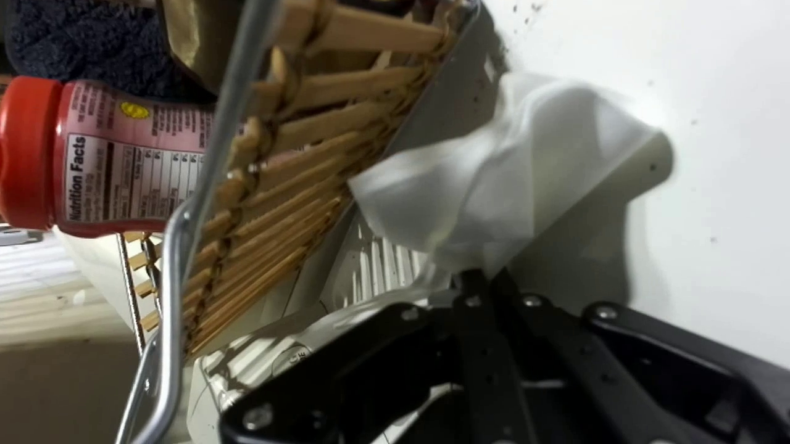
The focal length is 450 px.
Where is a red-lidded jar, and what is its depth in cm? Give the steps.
Position in the image: (124, 161)
Edge pixels: (86, 237), (110, 87)
Apparent size = √((110 - 86)² + (237 - 87)²) = 152 px
True size ≈ 6.5 cm
Distance from the camera = focal length × true size / apparent size = 450 × 6.5 / 152 = 19.2 cm
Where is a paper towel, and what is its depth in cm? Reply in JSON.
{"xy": [524, 166], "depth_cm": 12.5}
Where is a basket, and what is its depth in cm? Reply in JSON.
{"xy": [345, 83], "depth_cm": 12.2}
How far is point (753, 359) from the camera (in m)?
0.10
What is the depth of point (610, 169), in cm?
12.9
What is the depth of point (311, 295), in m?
0.31
